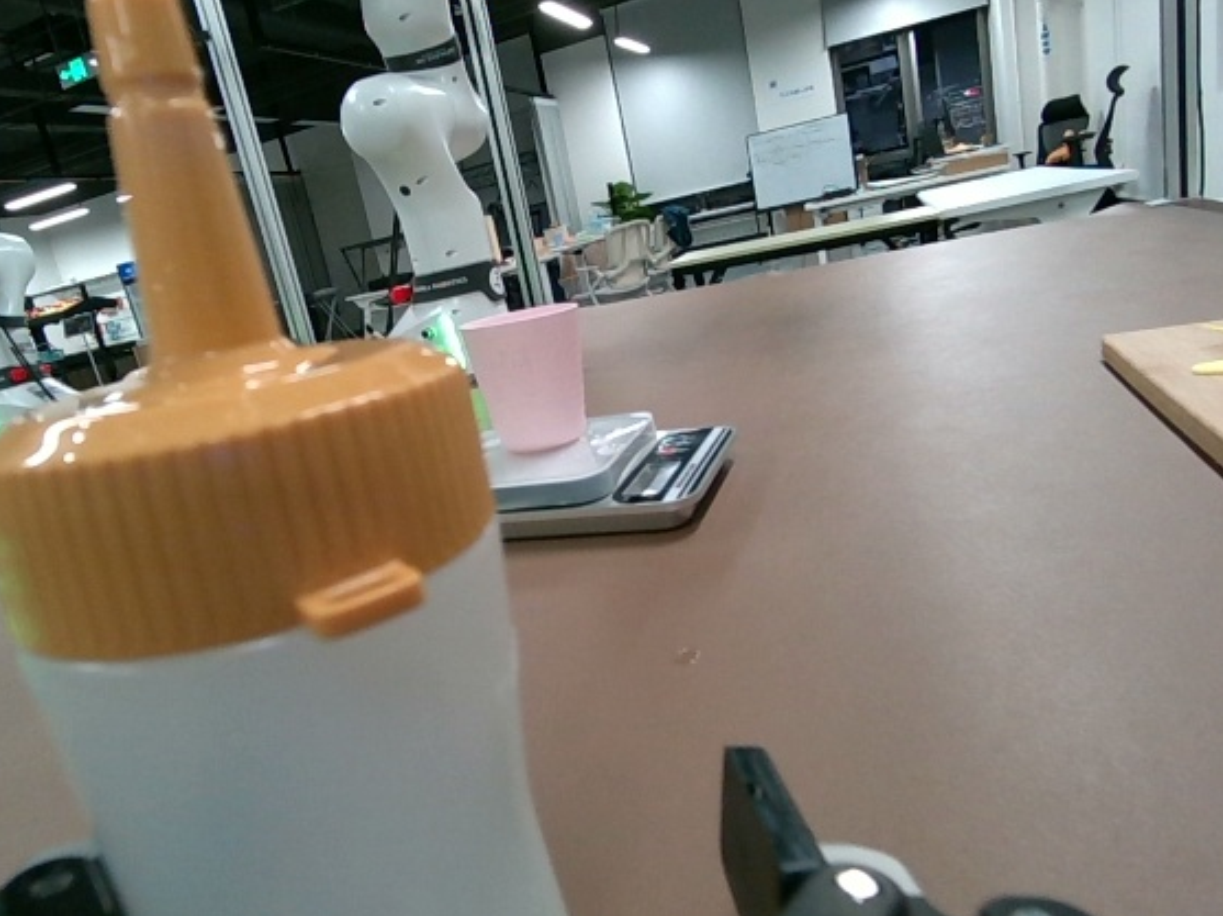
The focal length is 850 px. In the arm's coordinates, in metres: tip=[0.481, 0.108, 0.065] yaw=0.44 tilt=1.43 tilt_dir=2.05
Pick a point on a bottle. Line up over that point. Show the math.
Bottle: at (266, 640)
Where the gripper would land: below the picture
Gap right in the picture ≈ -0.001 m
Gap up in the picture ≈ -0.070 m (as if seen from straight overhead; perspective puts the point's pixel above the landing spot)
Picture right, in the arm's axes = (cos(yaw), sin(yaw)) = (cos(0.44), sin(0.44)) = (0.905, 0.426)
Picture up, in the arm's axes = (-sin(yaw), cos(yaw)) = (-0.426, 0.905)
Move = gap right × picture right + gap up × picture up = -0.001 × (0.905, 0.426) + (-0.070) × (-0.426, 0.905) = (0.029, -0.064) m
New position = tip + move = (0.481, 0.108) + (0.029, -0.064) = (0.510, 0.044) m
Distance to move = √(0.029² + (-0.064)²) = 0.070 m
Lined up already (within 0.02 m)? 0.070 ≥ 0.02, so no
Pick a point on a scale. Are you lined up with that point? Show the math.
Scale: at (633, 475)
Where the gripper would land: below the picture
Gap right in the picture ≈ 0.053 m
Gap up in the picture ≈ 0.340 m
Picture right, in the arm's axes = (cos(yaw), sin(yaw)) = (cos(0.44), sin(0.44)) = (0.905, 0.426)
Picture up, in the arm's axes = (-sin(yaw), cos(yaw)) = (-0.426, 0.905)
Move = gap right × picture right + gap up × picture up = 0.053 × (0.905, 0.426) + 0.340 × (-0.426, 0.905) = (-0.097, 0.330) m
New position = tip + move = (0.481, 0.108) + (-0.097, 0.330) = (0.384, 0.438) m
Distance to move = √((-0.097)² + 0.330²) = 0.344 m
Lined up (within 0.02 m)? 0.344 ≥ 0.02, so no
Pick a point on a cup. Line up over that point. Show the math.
Cup: at (525, 354)
Where the gripper would land: below the picture
Gap right in the picture ≈ 0.007 m
Gap up in the picture ≈ 0.366 m
Picture right, in the arm's axes = (cos(yaw), sin(yaw)) = (cos(0.44), sin(0.44)) = (0.905, 0.426)
Picture up, in the arm's axes = (-sin(yaw), cos(yaw)) = (-0.426, 0.905)
Move = gap right × picture right + gap up × picture up = 0.007 × (0.905, 0.426) + 0.366 × (-0.426, 0.905) = (-0.150, 0.334) m
New position = tip + move = (0.481, 0.108) + (-0.150, 0.334) = (0.331, 0.442) m
Distance to move = √((-0.150)² + 0.334²) = 0.366 m
Lined up already (within 0.02 m)? 0.366 ≥ 0.02, so no
